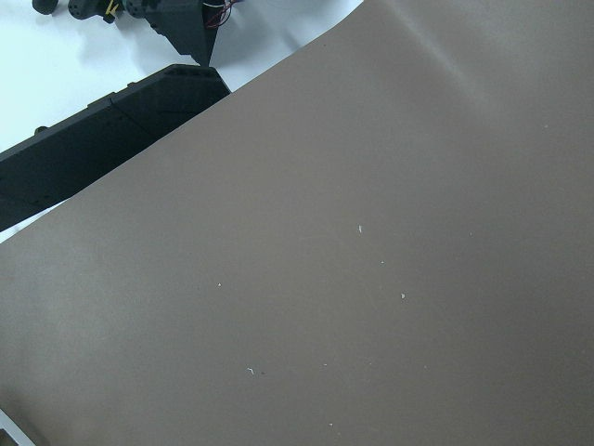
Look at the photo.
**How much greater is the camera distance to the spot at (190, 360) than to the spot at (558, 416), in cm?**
7.3

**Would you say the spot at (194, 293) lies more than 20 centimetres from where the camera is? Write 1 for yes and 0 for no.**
1

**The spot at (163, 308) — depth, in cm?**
42.9

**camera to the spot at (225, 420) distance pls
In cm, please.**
39.1

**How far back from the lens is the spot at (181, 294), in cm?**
42.8

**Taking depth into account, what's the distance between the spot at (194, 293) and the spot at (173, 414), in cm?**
11.3

